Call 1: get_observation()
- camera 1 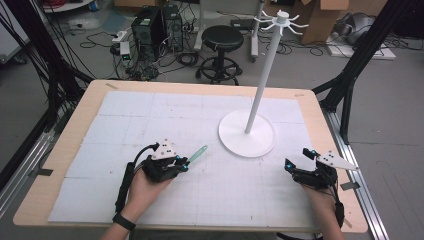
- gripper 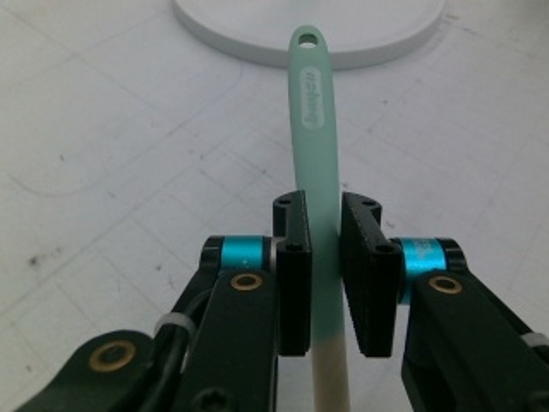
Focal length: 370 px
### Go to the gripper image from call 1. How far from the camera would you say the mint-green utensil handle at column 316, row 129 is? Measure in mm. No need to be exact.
109

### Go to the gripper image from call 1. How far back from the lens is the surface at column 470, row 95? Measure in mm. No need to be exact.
222

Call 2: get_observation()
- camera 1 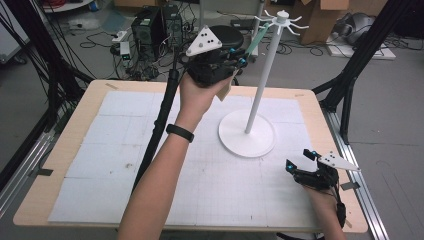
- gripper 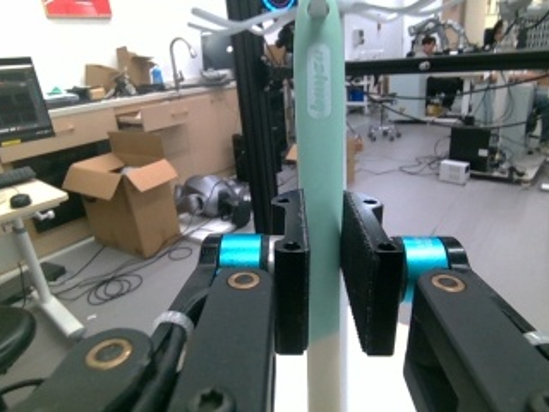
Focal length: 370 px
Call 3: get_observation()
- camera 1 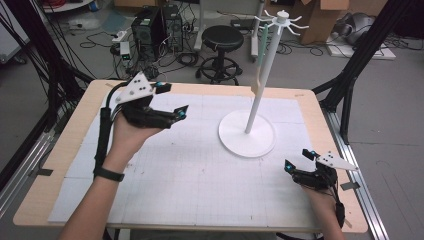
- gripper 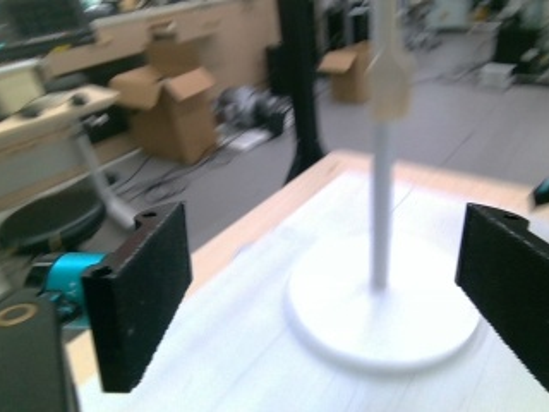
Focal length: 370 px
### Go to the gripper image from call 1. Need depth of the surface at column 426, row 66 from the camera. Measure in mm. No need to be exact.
238

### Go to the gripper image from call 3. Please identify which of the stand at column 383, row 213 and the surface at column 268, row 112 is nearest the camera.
stand at column 383, row 213

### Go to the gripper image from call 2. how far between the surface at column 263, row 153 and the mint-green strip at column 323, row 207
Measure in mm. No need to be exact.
1201

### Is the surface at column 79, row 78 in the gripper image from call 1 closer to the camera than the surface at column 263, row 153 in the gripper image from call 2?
yep

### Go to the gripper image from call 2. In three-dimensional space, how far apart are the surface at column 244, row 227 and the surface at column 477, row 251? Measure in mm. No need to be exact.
1332

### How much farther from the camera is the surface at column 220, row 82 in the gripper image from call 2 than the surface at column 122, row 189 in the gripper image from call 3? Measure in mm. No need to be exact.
896

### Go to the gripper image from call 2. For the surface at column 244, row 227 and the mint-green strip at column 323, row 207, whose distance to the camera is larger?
surface at column 244, row 227

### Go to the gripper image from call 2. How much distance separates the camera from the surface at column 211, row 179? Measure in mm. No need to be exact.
2495

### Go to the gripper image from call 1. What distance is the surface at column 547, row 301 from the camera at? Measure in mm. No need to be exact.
148

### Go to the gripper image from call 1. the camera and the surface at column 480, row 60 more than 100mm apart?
yep

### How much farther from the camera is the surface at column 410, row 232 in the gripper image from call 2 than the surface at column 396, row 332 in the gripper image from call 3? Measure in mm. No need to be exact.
1767

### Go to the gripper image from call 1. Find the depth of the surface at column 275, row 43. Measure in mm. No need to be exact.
231

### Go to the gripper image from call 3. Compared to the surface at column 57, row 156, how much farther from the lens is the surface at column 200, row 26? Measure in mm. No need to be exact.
788

